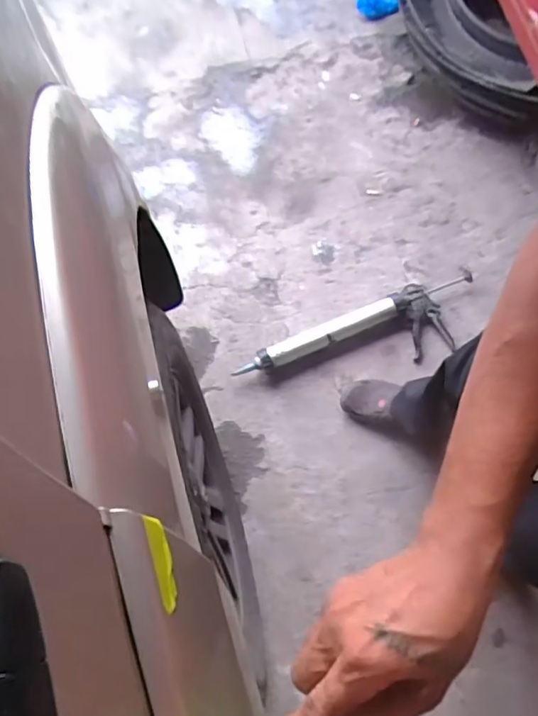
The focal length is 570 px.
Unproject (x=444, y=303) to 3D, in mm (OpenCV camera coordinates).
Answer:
(445, -138, 1445)

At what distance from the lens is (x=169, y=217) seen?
1613mm

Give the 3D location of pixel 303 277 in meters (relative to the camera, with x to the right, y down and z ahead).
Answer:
(0.092, -0.215, 1.521)

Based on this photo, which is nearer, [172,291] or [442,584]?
[442,584]

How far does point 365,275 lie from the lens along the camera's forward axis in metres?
1.511

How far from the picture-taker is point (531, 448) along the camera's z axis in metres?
0.354

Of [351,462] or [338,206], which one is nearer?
[351,462]

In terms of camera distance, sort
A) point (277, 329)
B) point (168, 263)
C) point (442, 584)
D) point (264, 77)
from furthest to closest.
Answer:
point (264, 77) → point (277, 329) → point (168, 263) → point (442, 584)

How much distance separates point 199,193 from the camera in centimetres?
165.1

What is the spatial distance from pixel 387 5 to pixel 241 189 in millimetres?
790

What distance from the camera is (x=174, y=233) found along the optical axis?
159.6 centimetres

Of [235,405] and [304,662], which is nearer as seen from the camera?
[304,662]

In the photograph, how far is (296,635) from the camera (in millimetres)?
1187

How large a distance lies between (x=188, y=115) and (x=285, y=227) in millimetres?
546

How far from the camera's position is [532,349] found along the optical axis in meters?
0.358

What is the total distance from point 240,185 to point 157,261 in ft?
2.307

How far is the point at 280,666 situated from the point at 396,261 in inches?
39.91

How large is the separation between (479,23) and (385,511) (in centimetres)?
146.9

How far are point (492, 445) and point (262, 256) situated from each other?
1252mm

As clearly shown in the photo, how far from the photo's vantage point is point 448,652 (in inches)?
12.91

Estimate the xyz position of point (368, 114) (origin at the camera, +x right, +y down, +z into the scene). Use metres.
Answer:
(0.299, -0.731, 1.712)

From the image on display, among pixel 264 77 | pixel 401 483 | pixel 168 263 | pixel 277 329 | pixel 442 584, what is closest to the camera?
pixel 442 584

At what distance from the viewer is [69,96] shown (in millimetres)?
692
